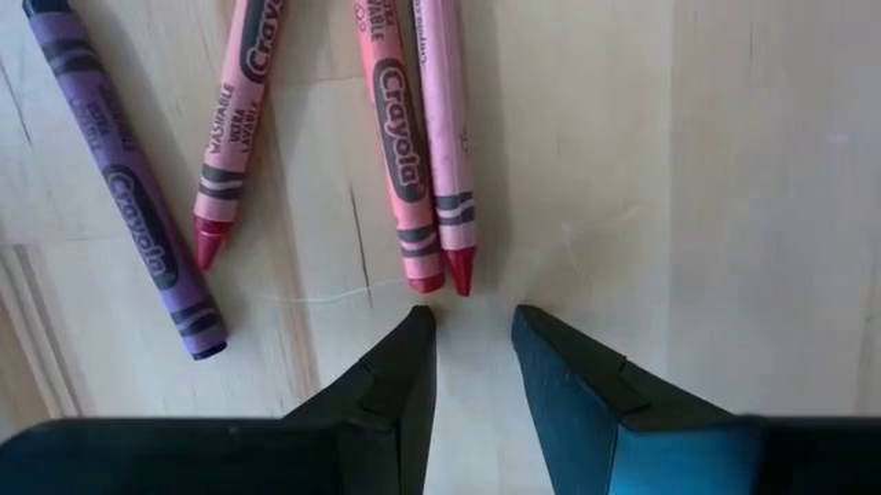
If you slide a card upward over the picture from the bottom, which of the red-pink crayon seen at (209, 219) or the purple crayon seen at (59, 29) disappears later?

The purple crayon.

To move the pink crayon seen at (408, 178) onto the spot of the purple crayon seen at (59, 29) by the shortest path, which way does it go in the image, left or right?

Left.

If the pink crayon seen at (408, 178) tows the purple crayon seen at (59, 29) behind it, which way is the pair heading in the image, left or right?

Right.

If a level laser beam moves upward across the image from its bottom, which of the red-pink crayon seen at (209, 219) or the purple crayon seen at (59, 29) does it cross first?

The red-pink crayon.

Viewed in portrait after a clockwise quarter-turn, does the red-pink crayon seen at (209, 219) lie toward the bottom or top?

Top.

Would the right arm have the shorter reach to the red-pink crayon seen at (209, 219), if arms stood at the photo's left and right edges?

No.

